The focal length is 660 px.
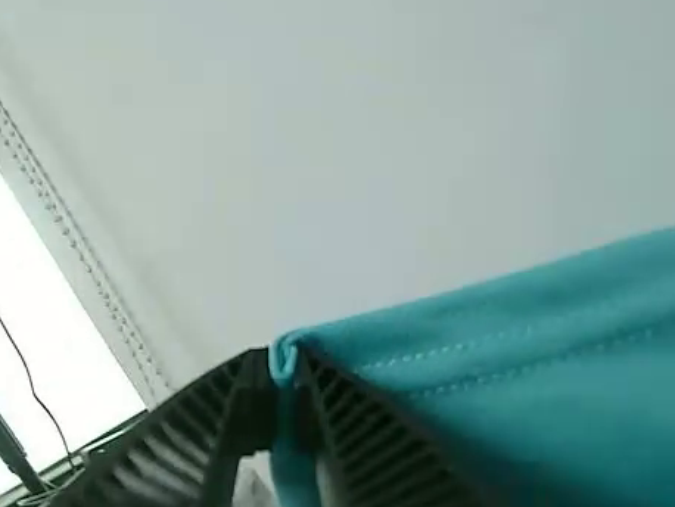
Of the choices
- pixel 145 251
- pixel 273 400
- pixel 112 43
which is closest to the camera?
pixel 273 400

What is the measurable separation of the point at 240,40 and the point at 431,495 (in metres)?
0.46

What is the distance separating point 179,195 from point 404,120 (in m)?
0.21

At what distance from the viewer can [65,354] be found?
3.182ft

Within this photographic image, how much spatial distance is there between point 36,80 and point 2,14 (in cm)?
6.2

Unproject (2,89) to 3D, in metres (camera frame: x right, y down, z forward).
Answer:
(-0.303, -0.148, 0.594)

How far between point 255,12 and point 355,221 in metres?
0.17

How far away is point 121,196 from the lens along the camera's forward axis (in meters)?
0.58

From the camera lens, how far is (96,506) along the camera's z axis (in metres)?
0.09

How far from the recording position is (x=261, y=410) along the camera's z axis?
0.398ft

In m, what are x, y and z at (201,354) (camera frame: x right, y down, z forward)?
(-0.125, 0.092, 0.606)

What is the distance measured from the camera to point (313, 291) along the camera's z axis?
1.796ft

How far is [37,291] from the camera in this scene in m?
0.96

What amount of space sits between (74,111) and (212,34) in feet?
0.51

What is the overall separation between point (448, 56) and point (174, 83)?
22.1 cm

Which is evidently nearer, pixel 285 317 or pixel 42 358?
pixel 285 317

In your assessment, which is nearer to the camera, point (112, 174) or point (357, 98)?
point (357, 98)

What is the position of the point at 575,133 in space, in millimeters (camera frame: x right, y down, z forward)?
(154, -78, 438)

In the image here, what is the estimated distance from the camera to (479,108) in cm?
45.5

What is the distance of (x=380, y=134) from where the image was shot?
0.48 meters

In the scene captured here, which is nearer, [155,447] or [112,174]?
[155,447]

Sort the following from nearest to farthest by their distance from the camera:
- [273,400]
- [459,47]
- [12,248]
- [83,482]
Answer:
[83,482] → [273,400] → [459,47] → [12,248]

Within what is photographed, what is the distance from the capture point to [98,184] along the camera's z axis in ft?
1.93
